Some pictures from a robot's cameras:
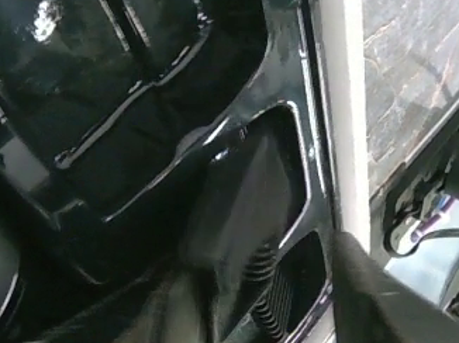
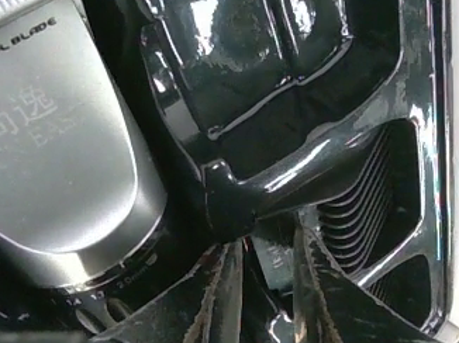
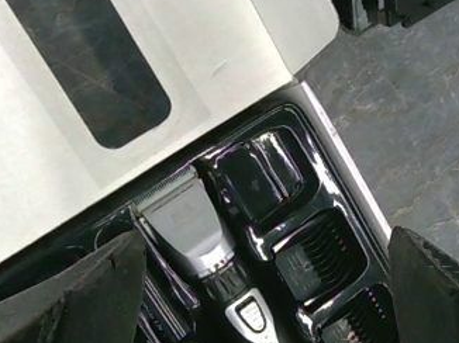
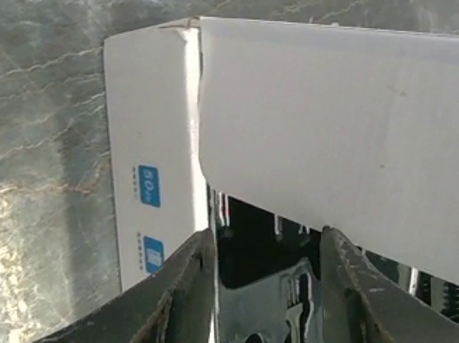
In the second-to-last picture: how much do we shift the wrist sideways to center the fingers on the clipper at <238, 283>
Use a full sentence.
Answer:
Compared with the fingertips, the clipper at <238, 283> sits off to the side by 18 mm to the left.
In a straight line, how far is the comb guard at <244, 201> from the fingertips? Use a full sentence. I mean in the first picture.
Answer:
The distance separating the comb guard at <244, 201> from the fingertips is 36 mm.
